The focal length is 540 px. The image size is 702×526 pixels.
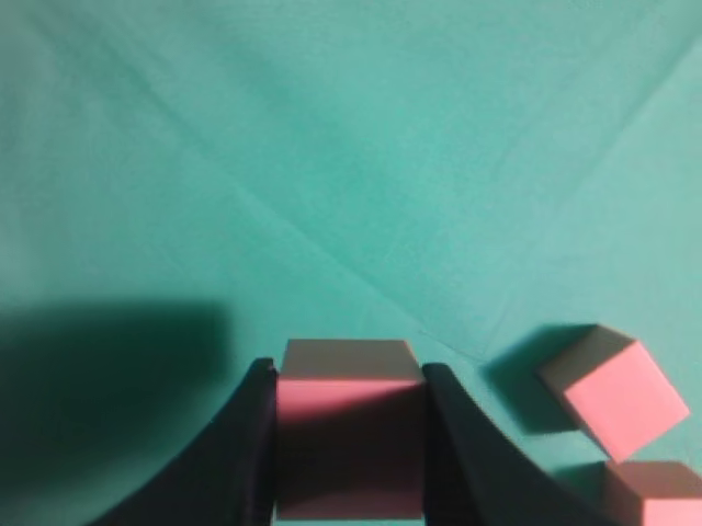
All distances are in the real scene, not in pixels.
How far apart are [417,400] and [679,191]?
0.506ft

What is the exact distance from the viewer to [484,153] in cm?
20.6

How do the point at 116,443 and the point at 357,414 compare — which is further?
the point at 116,443

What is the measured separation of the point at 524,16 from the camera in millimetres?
205

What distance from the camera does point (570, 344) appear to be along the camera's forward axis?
0.206 metres

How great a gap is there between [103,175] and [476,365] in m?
0.162

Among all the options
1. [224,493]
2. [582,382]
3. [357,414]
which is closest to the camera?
[224,493]

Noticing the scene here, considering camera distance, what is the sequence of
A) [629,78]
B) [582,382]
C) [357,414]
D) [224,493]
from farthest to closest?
[629,78]
[582,382]
[357,414]
[224,493]

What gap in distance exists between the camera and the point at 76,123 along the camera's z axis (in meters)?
0.211

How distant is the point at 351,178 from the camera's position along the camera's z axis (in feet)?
0.681

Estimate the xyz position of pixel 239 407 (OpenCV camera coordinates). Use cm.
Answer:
(-2.0, 2.9, 9.5)

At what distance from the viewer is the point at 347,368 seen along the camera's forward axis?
4.52 inches

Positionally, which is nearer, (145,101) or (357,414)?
(357,414)

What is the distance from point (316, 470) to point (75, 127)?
6.71 inches

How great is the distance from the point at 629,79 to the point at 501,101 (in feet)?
0.155

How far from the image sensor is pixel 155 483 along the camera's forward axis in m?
0.073

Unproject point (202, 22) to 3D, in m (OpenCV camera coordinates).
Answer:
(-0.059, -0.086, 0.212)

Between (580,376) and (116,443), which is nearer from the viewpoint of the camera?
(580,376)

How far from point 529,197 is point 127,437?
0.181 metres

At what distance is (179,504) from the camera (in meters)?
0.068

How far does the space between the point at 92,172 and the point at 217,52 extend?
0.068 m

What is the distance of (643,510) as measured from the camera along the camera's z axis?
7.16 inches

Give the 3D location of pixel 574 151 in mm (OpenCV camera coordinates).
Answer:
(83, -35, 204)
